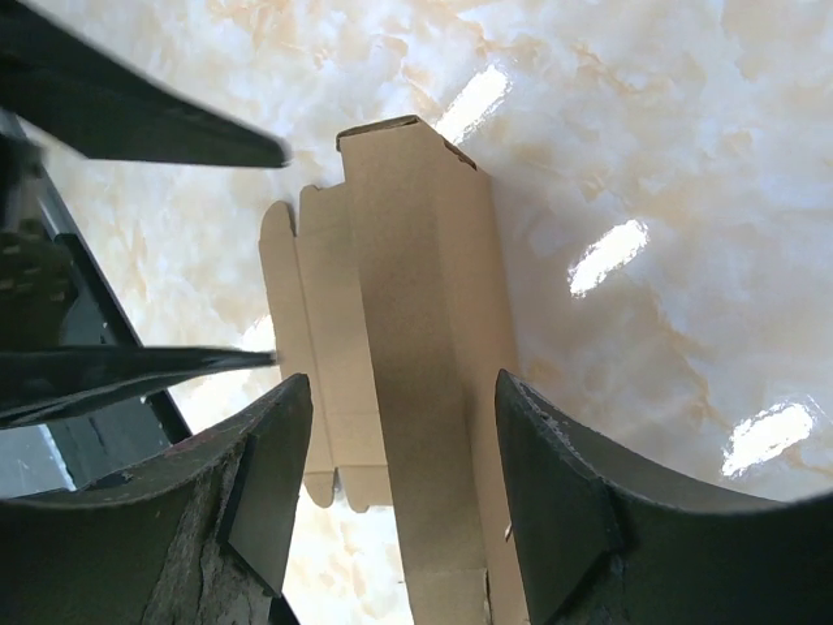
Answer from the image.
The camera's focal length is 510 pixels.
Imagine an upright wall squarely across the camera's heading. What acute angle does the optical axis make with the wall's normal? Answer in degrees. 62
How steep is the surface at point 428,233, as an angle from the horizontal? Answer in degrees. 23
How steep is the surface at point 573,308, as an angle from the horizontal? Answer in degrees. 0
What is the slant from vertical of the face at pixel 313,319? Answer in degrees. 88
